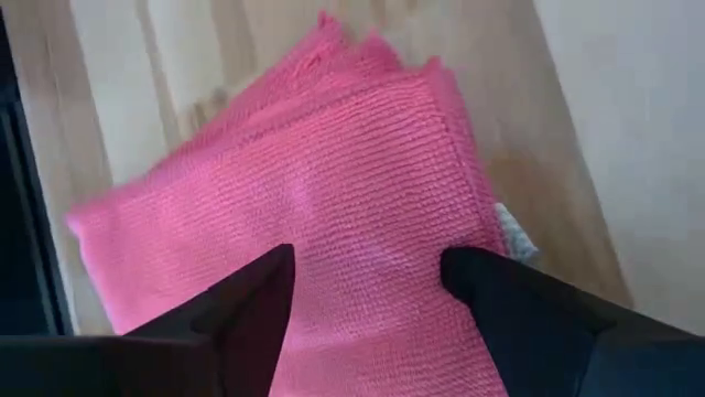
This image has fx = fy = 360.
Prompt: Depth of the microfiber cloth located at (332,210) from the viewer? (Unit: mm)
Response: 103

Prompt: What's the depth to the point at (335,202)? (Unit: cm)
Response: 10.2

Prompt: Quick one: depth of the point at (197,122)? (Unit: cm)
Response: 12.2

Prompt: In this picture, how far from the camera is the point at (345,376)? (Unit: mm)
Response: 111

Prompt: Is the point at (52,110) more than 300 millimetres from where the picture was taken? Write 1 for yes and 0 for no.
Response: 0

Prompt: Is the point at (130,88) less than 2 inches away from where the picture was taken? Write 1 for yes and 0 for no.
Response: 0

